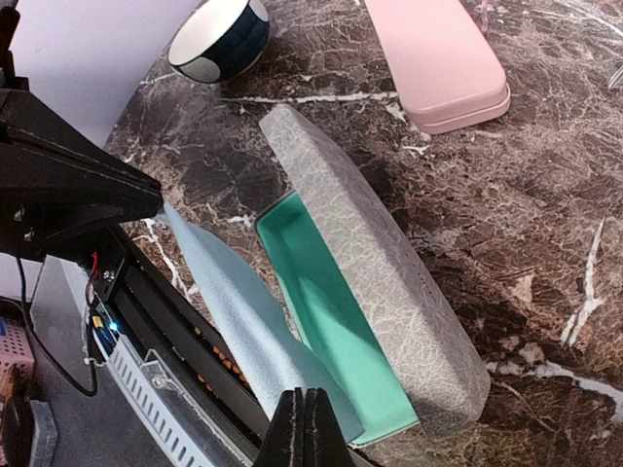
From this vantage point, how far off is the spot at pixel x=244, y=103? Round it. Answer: The spot at pixel x=244, y=103 sits 31 cm from the camera.
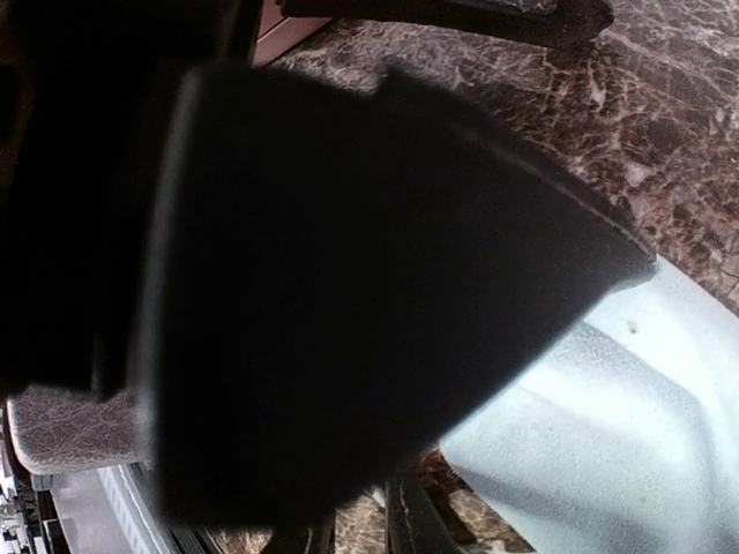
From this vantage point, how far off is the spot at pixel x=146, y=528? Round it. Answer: The spot at pixel x=146, y=528 sits 19 cm from the camera.
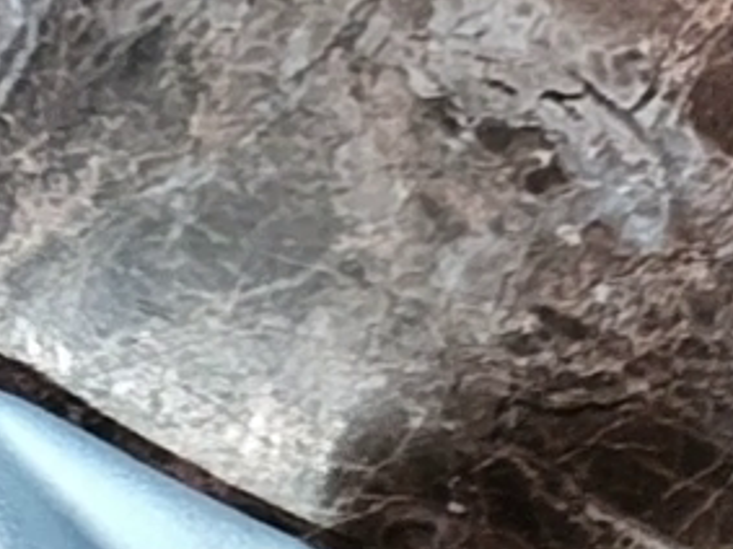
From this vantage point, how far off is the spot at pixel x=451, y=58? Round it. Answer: The spot at pixel x=451, y=58 sits 10 cm from the camera.
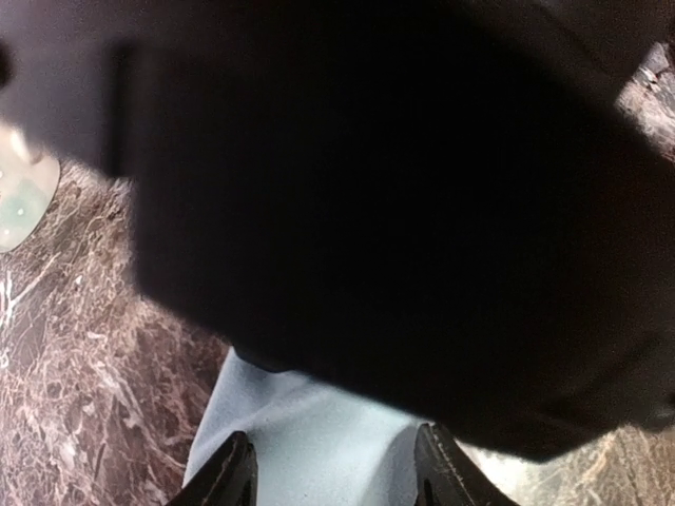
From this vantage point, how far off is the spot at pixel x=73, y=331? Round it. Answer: The spot at pixel x=73, y=331 sits 13 cm from the camera.
